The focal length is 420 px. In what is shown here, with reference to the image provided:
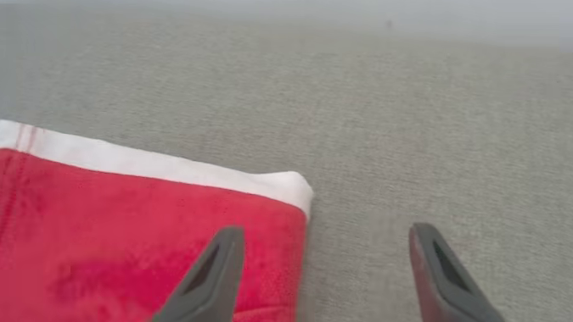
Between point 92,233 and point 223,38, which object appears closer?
point 92,233

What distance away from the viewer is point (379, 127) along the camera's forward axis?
0.878 ft

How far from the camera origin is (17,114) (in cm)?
35.4

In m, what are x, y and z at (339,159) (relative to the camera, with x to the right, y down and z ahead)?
(0.033, -0.001, 0.258)

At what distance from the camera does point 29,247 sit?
0.192 m

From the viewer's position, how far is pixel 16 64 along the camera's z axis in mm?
402

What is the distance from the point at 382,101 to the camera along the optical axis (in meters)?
0.283

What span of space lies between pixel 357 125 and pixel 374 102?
0.078 ft

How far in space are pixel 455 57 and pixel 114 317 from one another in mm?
270

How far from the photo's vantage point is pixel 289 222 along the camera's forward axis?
19.6 centimetres

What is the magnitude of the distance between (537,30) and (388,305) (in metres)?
0.365

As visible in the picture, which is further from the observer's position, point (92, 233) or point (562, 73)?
point (562, 73)

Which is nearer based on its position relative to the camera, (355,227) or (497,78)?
(355,227)

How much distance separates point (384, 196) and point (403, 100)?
0.261ft

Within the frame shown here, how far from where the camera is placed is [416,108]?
273 millimetres

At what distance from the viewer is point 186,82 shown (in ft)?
1.100

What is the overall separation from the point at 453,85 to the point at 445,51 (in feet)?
0.127

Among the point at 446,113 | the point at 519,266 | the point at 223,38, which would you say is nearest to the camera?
the point at 519,266

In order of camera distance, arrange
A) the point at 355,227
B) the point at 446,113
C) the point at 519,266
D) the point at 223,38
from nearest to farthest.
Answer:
the point at 519,266 → the point at 355,227 → the point at 446,113 → the point at 223,38

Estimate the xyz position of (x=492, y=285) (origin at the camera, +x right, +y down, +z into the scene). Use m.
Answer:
(0.103, 0.061, 0.188)

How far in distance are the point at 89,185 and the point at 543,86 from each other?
27.6 cm

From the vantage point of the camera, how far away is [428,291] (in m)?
0.086

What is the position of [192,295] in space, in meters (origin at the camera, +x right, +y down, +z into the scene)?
(-0.019, 0.027, 0.082)
